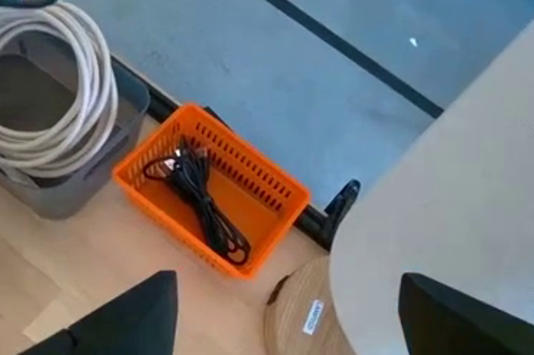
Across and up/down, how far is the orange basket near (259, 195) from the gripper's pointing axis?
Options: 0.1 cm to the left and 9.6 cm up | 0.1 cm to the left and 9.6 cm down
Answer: 0.1 cm to the left and 9.6 cm down
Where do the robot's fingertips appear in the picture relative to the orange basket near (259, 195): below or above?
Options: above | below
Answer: below
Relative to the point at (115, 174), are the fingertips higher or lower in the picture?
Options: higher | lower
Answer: lower
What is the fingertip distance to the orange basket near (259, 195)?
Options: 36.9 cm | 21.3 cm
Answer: 36.9 cm
